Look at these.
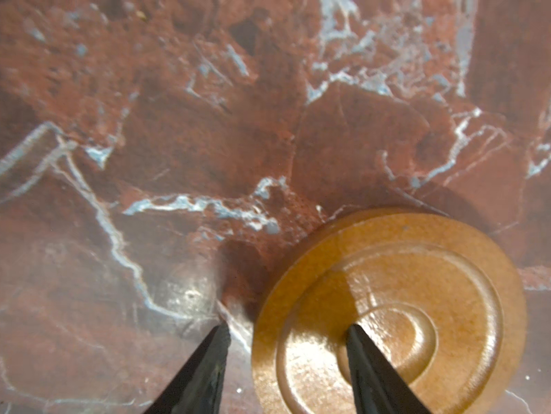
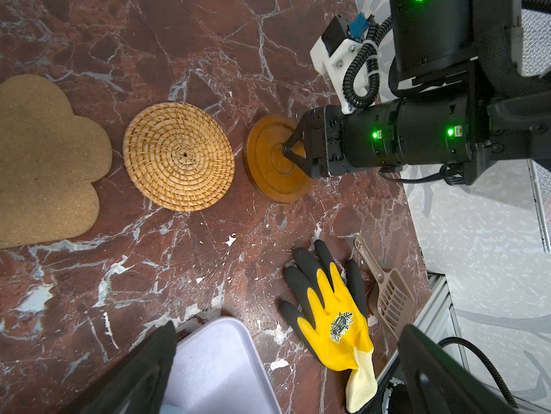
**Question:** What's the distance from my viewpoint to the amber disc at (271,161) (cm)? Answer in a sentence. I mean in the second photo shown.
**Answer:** I'd estimate 29.8 cm.

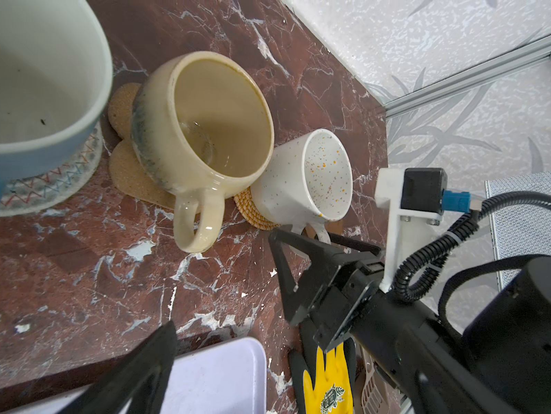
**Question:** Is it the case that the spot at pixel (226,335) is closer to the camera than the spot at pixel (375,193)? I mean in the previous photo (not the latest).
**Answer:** yes

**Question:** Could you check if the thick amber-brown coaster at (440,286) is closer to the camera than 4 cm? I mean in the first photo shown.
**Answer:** no

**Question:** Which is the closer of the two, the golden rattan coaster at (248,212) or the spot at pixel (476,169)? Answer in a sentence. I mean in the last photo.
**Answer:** The nearer one is the golden rattan coaster at (248,212).

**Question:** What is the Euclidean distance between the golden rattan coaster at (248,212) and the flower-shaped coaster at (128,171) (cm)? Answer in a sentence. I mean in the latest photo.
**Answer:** I get 12.6 cm.

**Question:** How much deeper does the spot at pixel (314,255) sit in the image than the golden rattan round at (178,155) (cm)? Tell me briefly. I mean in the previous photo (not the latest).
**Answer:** About 9.4 cm.

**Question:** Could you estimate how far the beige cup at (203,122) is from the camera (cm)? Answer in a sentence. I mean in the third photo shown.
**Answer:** The camera is 23.8 cm from the beige cup at (203,122).

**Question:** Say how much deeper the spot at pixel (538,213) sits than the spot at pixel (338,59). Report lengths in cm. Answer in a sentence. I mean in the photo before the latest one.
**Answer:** I'd say 8.6 cm.

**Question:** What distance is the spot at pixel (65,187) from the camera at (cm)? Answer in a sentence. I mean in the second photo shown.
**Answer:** It's roughly 19.3 cm from the lens.

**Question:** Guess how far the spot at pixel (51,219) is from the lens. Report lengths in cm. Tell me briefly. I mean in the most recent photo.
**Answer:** Somewhere near 17.3 cm.

